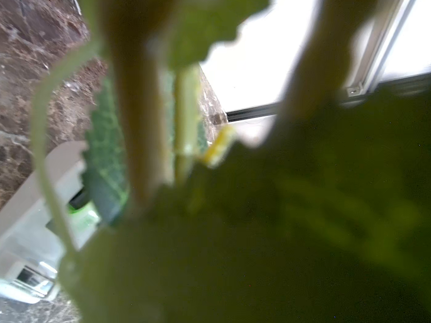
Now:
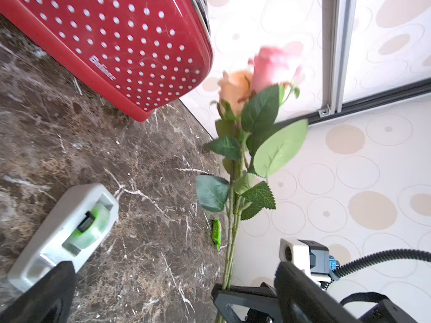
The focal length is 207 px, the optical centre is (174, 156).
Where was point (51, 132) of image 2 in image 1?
[33, 58]
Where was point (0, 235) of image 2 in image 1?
out of view
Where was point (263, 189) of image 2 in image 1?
moved
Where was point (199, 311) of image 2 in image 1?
hidden
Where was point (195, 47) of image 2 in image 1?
out of view
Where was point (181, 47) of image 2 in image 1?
out of view
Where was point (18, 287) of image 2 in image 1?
out of view
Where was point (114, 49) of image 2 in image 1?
out of view
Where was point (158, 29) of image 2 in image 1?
out of view
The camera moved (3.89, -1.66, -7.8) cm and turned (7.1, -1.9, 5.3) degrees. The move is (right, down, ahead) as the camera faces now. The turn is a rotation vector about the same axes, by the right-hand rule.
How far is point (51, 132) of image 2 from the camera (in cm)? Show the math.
In image 1: (33, 58)
Lens distortion: small, but non-square pixels can throw off triangulation
Depth by eye: about 26.9 cm
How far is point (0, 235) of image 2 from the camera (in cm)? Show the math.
In image 1: out of view, so can't triangulate
Depth by eye: about 20.2 cm
